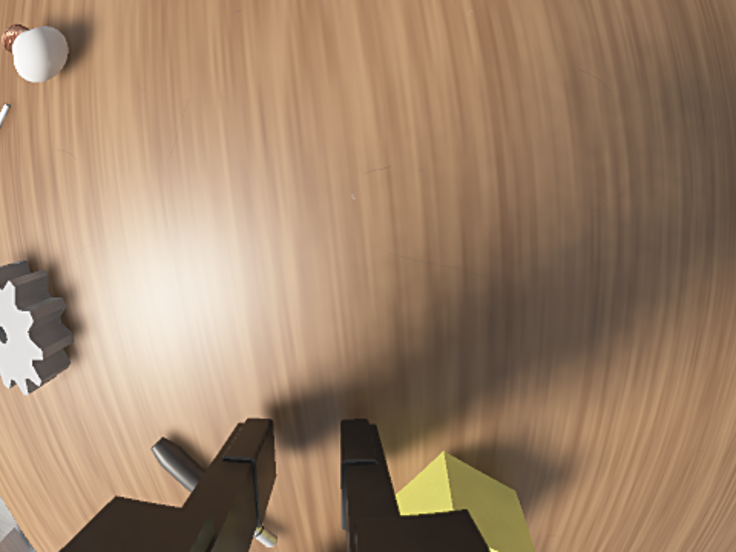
> Please compare the gear located at 22,324 and the bulb located at 36,51 and say which is nearer to the camera. Return JSON.
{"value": "bulb"}
> Distance from camera to the block located at 469,492: does it exceed 200 mm? Return JSON.
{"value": false}
> How far is the plug located at 192,474 from me, looking through this camera? Report lengths in mm. Return JSON.
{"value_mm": 125}
> What depth would a depth sensor at the camera report for pixel 624,129? Report lengths in mm. Return JSON.
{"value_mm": 99}
> What's the distance from my viewpoint to pixel 180,391? Report lengths in mm. Return JSON.
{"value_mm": 127}
